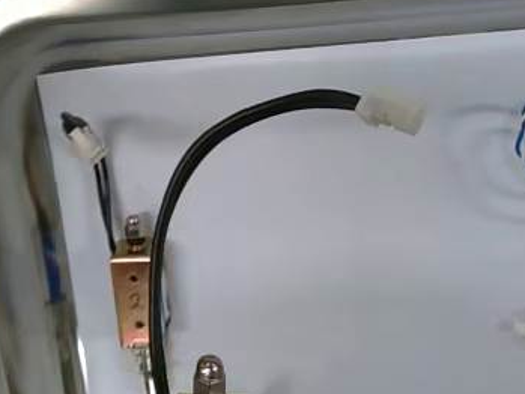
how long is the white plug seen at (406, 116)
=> 2.1 cm
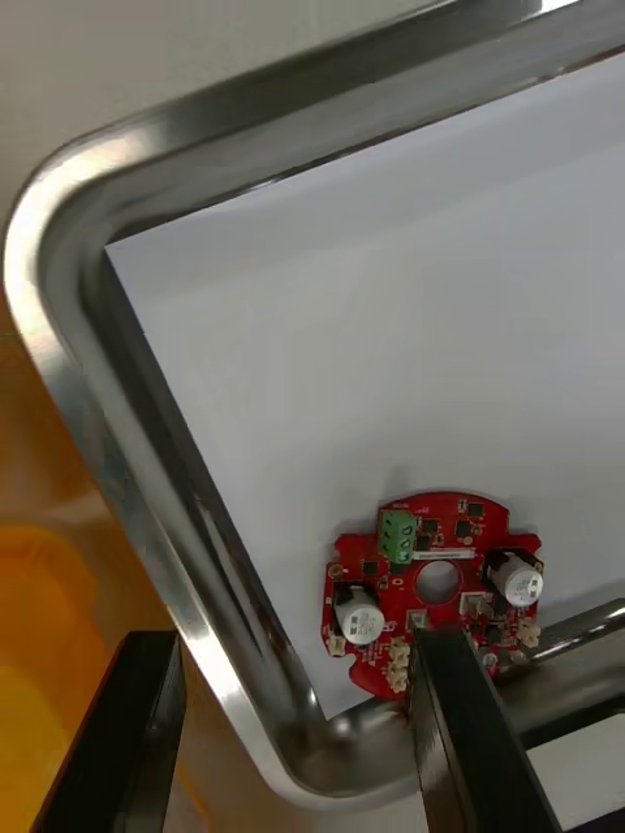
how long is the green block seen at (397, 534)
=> 1.9 cm
